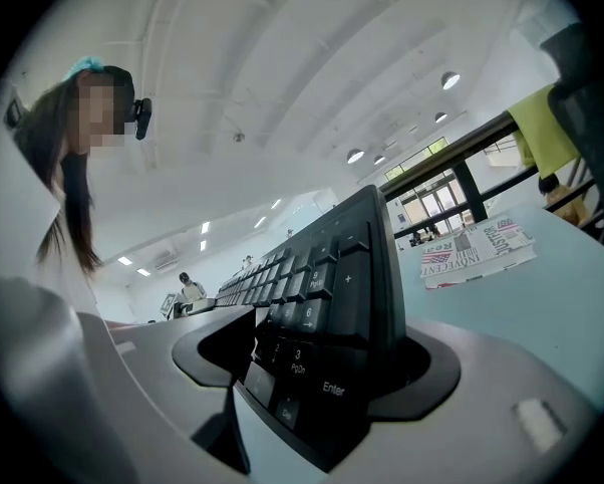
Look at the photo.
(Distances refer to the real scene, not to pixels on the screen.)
Q: How far is the spot at pixel 357,303 from the spot at pixel 297,312?
A: About 4.4 centimetres.
Q: Estimate the camera's range to the spot at pixel 335,270.
A: About 9.6 centimetres.
Q: I'd like to know the distance between the spot at pixel 335,270 and the spot at pixel 240,298.
A: About 12.7 centimetres.
